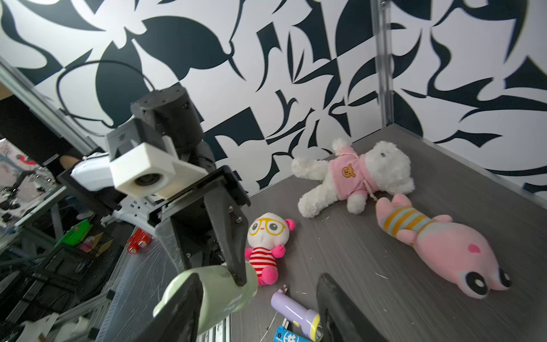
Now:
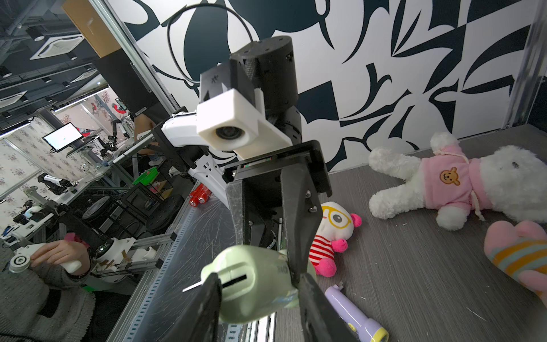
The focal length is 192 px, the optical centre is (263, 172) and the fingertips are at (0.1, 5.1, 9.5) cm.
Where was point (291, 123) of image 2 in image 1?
[203, 156]
